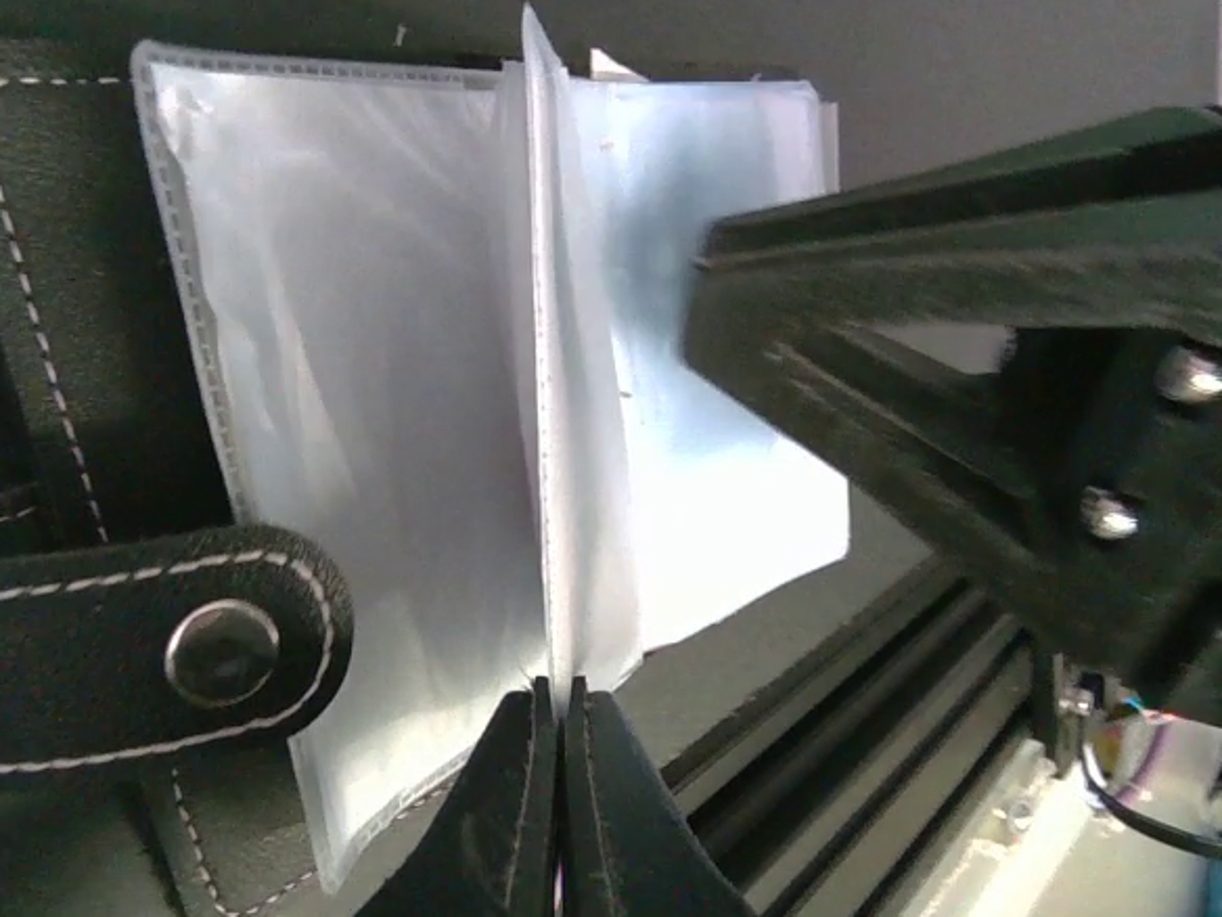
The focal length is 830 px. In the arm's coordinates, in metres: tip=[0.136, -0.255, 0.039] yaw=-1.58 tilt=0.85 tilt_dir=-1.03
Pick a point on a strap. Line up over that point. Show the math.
Strap: pixel (34, 660)
Going straight down, the gripper lands at: (427, 676)
Offset right in the image ≈ -0.050 m
Offset up in the image ≈ 0.016 m
Image right, in the arm's axes = (cos(yaw), sin(yaw)) = (cos(-1.58), sin(-1.58)) = (-0.009, -1.000)
Image up, in the arm's axes = (-sin(yaw), cos(yaw)) = (1.000, -0.009)
Move = offset right × image right + offset up × image up = -0.050 × (-0.009, -1.000) + 0.016 × (1.000, -0.009) = (0.016, 0.050) m
New position = tip + move = (0.136, -0.255) + (0.016, 0.050) = (0.152, -0.205) m
Length of the move = √(0.016² + 0.050²) = 0.052 m
Lined up before moving (within 0.02 m)? 0.052 ≥ 0.02, so no
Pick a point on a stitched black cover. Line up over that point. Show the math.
Stitched black cover: pixel (34, 116)
Going straight down, the gripper lands at: (427, 676)
Offset right in the image ≈ -0.047 m
Offset up in the image ≈ 0.068 m
Image right, in the arm's axes = (cos(yaw), sin(yaw)) = (cos(-1.58), sin(-1.58)) = (-0.009, -1.000)
Image up, in the arm's axes = (-sin(yaw), cos(yaw)) = (1.000, -0.009)
Move = offset right × image right + offset up × image up = -0.047 × (-0.009, -1.000) + 0.068 × (1.000, -0.009) = (0.068, 0.046) m
New position = tip + move = (0.136, -0.255) + (0.068, 0.046) = (0.204, -0.209) m
Length of the move = √(0.068² + 0.046²) = 0.082 m
Lined up before moving (within 0.02 m)? 0.082 ≥ 0.02, so no
